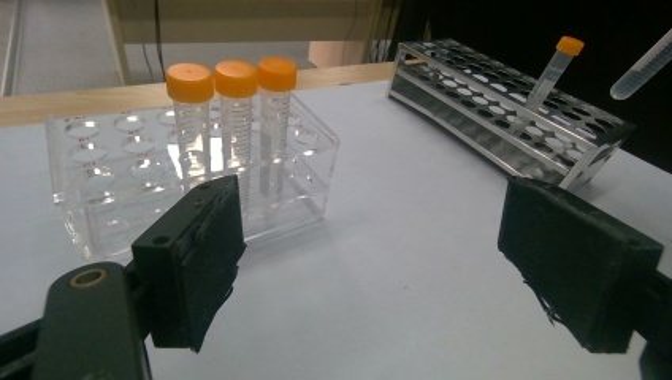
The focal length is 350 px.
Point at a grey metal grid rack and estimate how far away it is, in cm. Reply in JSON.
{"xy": [552, 143], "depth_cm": 32.6}
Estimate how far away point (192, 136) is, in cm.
17.6
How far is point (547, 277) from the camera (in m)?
0.08
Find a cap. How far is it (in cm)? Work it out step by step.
Position in the image: (189, 86)
Opposite edges: (167, 83), (213, 83)
Apparent size = 213 − 167 = 46 px
True size ≈ 2.0 cm
Distance from the camera = focal length × true size / apparent size = 350 × 2.0 / 46 = 15.2 cm
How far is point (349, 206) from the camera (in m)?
0.29
